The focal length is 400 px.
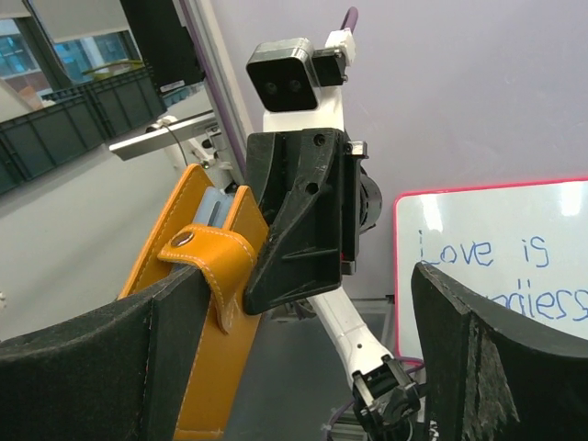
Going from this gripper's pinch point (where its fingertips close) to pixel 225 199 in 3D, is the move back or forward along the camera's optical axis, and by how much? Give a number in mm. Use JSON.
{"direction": "forward", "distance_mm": 34}

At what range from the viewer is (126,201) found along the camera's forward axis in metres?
2.73

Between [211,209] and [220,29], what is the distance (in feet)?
1.94

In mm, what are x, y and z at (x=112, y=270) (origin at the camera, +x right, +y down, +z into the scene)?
(-1133, 316, 2601)

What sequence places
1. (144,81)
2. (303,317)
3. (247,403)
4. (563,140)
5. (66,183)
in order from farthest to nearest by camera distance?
(144,81) > (66,183) > (303,317) > (247,403) > (563,140)

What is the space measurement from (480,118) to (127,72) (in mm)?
2735

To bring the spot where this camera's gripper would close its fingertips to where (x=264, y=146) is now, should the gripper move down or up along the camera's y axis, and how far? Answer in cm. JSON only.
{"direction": "up", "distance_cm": 6.7}

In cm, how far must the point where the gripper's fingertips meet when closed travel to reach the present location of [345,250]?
12.2

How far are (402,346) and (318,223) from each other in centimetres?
49.8

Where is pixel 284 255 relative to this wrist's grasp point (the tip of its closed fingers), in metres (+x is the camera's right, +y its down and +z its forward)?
(-0.011, 0.000, 0.069)

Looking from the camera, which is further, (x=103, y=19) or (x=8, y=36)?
(x=103, y=19)

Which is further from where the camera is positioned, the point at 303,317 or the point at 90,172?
the point at 90,172

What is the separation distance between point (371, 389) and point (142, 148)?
0.73 metres

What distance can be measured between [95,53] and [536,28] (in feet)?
9.88

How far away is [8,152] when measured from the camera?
206.2 cm

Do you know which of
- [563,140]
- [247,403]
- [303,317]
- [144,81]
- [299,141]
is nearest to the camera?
[299,141]

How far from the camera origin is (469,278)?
636mm

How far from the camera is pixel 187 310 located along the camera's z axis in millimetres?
128

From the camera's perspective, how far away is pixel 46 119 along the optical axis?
2.25m

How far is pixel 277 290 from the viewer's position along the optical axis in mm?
214

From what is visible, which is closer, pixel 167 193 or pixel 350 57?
pixel 350 57

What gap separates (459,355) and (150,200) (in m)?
3.03

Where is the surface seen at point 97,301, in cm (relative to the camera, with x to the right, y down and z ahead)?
(-117.1, 49.0, 248.7)

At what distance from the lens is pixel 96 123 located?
2.54 meters

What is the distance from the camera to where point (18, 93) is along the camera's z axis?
220.3 cm

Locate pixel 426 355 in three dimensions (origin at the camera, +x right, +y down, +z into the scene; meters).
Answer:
(0.043, 0.043, 0.124)

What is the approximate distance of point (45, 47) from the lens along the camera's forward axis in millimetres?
2559
